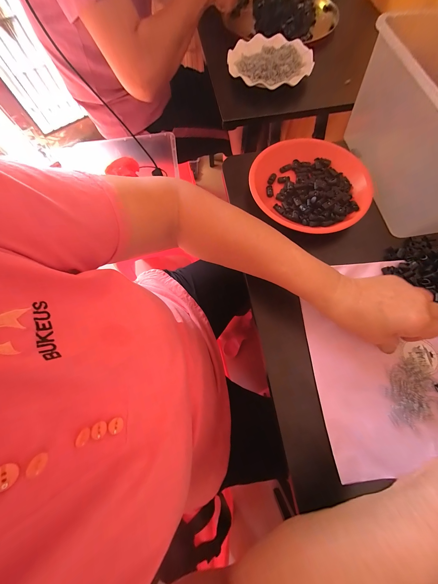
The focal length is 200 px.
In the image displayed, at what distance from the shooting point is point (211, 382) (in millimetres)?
354

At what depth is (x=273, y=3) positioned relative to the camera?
0.512 metres

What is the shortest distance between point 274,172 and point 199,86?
717 mm

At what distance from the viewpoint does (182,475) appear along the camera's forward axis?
20.3 centimetres

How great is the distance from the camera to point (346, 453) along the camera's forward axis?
232 mm

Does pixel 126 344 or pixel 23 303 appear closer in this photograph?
pixel 23 303

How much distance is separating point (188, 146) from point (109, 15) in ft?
1.311

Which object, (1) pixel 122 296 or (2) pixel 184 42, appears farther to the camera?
(2) pixel 184 42

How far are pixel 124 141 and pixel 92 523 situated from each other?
81.5cm

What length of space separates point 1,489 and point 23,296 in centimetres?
10.9

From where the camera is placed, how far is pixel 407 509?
0.155 m

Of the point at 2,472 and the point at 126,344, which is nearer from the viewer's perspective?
the point at 2,472

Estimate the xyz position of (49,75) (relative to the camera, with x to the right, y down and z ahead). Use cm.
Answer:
(-87.0, -111.0, 104.4)

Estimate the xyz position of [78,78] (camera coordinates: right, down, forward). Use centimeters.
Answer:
(-36.2, -54.9, 52.5)

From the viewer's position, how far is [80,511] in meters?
0.133

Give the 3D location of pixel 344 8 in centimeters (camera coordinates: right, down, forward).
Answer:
(36.2, -82.1, 59.0)

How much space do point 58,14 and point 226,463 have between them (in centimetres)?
95.9

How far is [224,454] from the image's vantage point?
36.2 cm

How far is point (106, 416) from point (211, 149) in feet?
3.049

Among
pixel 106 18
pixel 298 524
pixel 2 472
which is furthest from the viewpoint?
pixel 106 18

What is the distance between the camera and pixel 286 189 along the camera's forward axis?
348 mm

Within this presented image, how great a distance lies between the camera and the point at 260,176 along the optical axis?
0.354 metres

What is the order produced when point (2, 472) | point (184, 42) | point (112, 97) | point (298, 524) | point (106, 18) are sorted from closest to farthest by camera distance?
point (2, 472) → point (298, 524) → point (106, 18) → point (184, 42) → point (112, 97)
